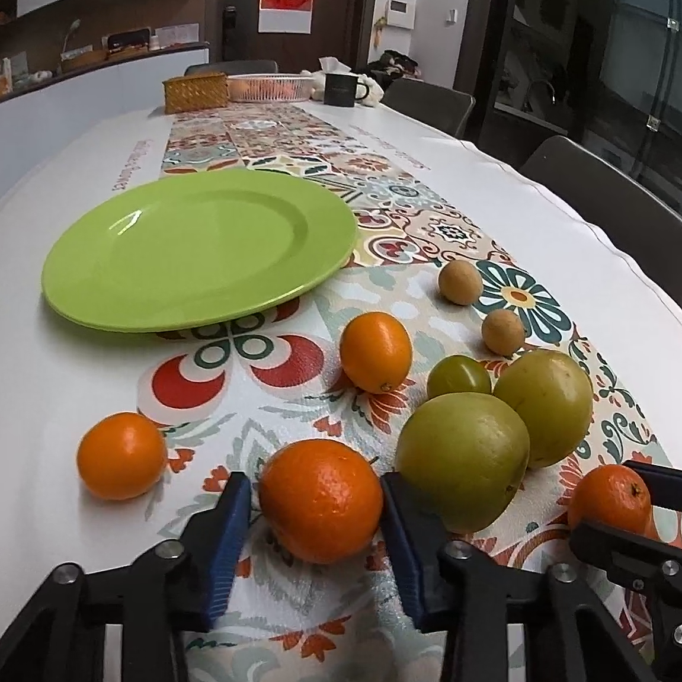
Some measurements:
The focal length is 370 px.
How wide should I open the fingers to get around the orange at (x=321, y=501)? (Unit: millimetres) 35
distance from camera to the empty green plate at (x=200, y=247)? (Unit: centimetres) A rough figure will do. 22
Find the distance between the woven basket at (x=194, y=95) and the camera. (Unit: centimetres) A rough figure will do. 63
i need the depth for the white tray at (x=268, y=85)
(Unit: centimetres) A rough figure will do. 68
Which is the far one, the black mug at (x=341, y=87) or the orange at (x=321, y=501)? black mug
